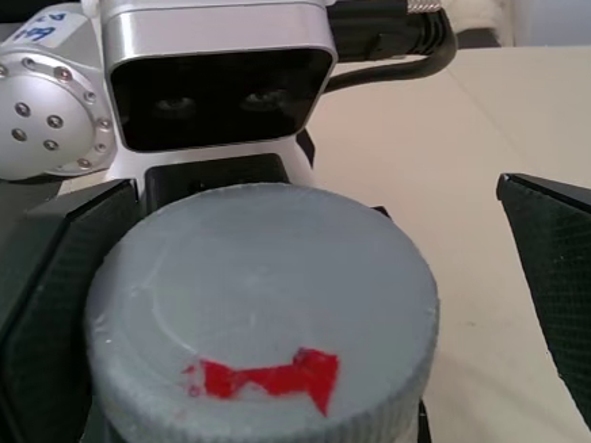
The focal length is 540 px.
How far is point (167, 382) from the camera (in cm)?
6.1
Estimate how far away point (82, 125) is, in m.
0.20
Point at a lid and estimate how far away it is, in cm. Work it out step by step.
Position in the image: (262, 319)
Opposite edges: (87, 333), (437, 333)
Apparent size = 437 - 87 = 350 px
Real size ≈ 4.4 cm
Distance = focal length · real size / apparent size = 540 · 4.4 / 350 = 6.8 cm
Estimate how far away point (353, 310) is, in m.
0.07
